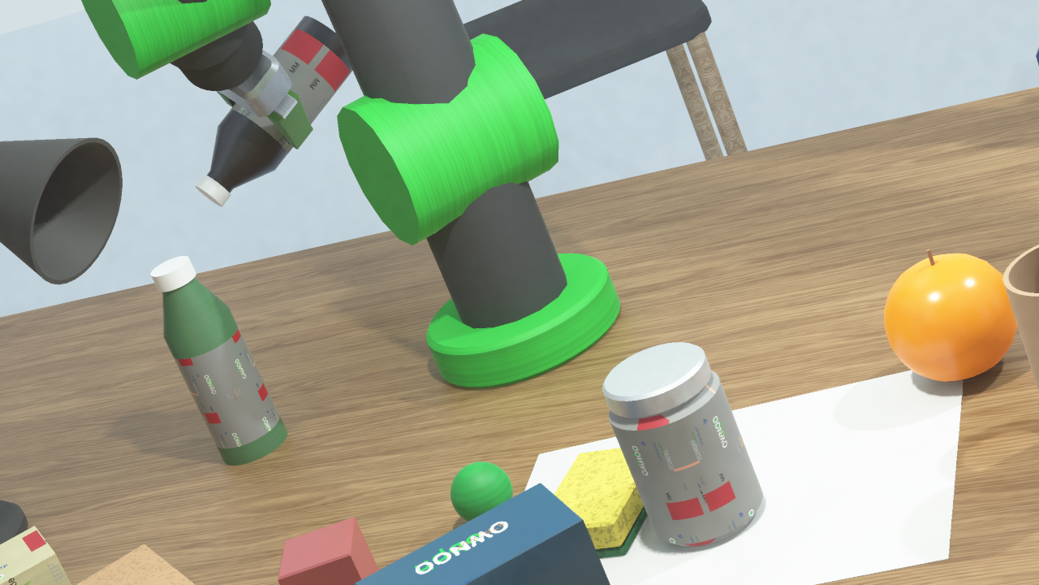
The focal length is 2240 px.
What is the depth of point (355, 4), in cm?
153.3
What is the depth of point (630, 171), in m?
3.869
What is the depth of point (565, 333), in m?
1.595
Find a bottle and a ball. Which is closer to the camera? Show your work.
Bottle: at (217, 366), depth ≈ 162.6 cm
Ball: at (480, 489), depth ≈ 140.4 cm
Compare the depths: 140.4 < 162.6
Answer: ball
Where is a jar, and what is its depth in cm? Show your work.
Location: (682, 444)
Edge pixels: (644, 350), (720, 539)
Size in the image = sqrt((720 - 644)^2 + (539 - 350)^2) = 204 px
Physical size ≈ 11.8 cm
Depth = focal length * physical size / size in the image = 2240 * 11.8 / 204 = 129.6 cm
